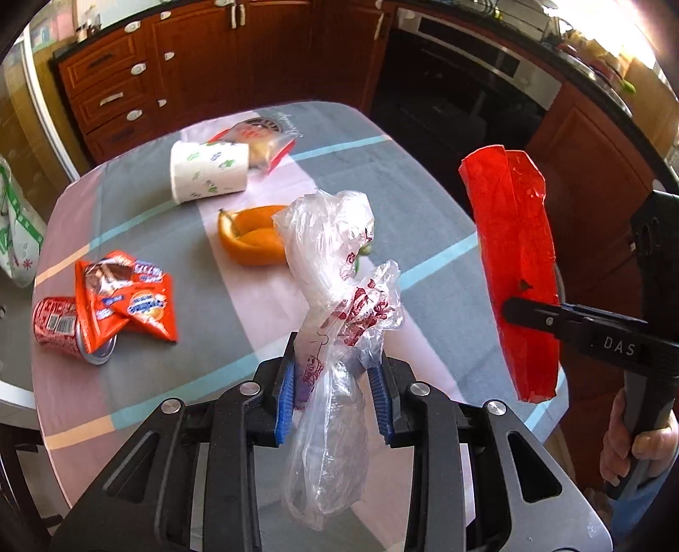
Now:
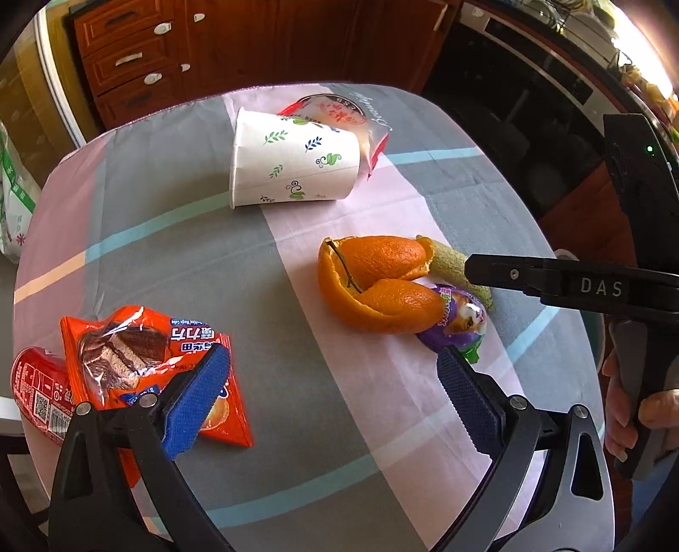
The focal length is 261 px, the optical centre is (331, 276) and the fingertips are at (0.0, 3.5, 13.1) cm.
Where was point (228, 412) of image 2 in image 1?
[163, 315]
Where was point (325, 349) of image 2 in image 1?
[227, 280]
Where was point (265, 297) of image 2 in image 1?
[193, 253]
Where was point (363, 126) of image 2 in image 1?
[265, 138]
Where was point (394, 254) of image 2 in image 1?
[270, 215]
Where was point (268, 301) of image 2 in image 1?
[195, 256]
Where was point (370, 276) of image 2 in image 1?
[251, 228]
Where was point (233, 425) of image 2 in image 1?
[165, 324]
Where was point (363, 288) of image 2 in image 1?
[243, 235]
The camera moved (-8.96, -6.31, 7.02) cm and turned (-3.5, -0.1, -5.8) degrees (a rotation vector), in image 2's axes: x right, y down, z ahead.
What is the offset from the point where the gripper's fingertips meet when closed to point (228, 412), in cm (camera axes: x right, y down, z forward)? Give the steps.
In image 1: (163, 315)
Lens distortion: too large to triangulate
Depth ≈ 11.4 cm
Right of the camera ≈ -5.3 cm
Down from the camera ≈ 7.0 cm
From the fingertips = (right, down, depth) − fingertips = (-5.3, 7.0, 11.4) − (0.0, 3.5, 13.1) = (-5.3, 3.5, -1.7) cm
Between the fingers? no
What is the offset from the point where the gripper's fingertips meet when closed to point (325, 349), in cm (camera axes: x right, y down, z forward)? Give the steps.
In image 1: (227, 280)
Lens distortion: too large to triangulate
Depth ≈ 15.2 cm
Right of the camera ≈ -0.4 cm
Down from the camera ≈ 4.4 cm
From the fingertips = (right, down, depth) − fingertips = (-0.4, 4.4, 15.2) − (0.0, 3.5, 13.1) = (-0.4, 0.9, 2.1) cm
Between the fingers? no
